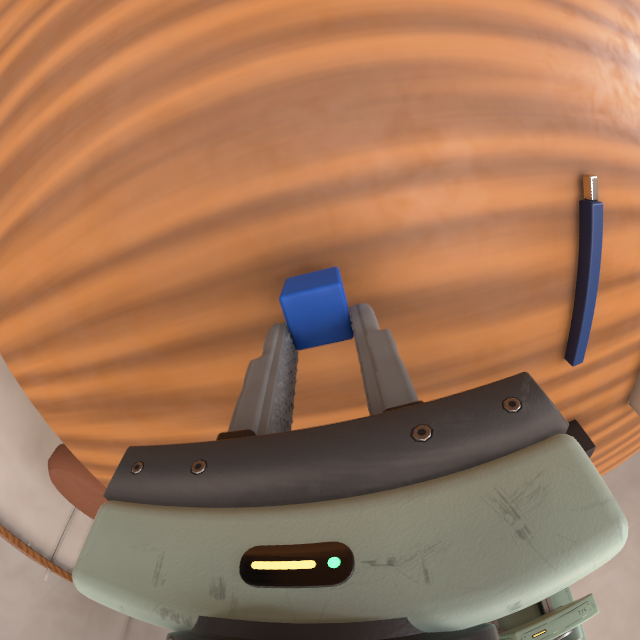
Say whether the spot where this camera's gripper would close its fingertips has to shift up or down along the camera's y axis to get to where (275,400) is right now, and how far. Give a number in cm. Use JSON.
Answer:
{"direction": "down", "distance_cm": 2.2}

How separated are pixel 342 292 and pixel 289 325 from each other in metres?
0.030

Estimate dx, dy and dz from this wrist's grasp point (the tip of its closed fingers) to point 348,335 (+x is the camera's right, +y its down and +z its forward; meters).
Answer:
(0.012, 0.002, -0.008)

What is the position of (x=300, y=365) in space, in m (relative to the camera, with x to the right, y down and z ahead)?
(-0.014, 0.033, 0.220)

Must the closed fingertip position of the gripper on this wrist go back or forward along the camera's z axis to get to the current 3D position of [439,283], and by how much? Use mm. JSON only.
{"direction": "forward", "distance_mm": 39}

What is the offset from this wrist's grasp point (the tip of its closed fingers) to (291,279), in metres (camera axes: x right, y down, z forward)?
(-0.016, -0.027, 0.005)

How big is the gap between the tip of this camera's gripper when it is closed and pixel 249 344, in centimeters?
8.0

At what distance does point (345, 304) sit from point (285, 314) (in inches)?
1.11

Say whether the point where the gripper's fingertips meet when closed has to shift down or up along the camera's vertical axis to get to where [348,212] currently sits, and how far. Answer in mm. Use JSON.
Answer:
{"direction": "up", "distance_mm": 69}

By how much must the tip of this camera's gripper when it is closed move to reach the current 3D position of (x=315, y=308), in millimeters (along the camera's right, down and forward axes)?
(-3, -11, -14)

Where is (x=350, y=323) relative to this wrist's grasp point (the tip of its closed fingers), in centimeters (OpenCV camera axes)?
(1.3, -0.4, -1.0)

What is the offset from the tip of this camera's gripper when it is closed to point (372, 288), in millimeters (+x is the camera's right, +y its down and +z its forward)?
(33, -26, 40)

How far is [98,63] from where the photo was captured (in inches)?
4.40

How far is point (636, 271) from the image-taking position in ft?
0.592

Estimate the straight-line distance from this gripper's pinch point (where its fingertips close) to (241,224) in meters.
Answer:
0.083

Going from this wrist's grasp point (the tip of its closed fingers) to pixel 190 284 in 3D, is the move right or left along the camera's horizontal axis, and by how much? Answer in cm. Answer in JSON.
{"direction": "left", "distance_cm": 8.9}

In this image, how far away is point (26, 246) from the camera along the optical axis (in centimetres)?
16.9

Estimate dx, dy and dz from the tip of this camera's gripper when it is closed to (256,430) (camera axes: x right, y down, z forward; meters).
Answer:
(-0.021, 0.028, -0.066)

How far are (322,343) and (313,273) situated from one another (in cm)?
3.7

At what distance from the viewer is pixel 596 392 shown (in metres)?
0.251
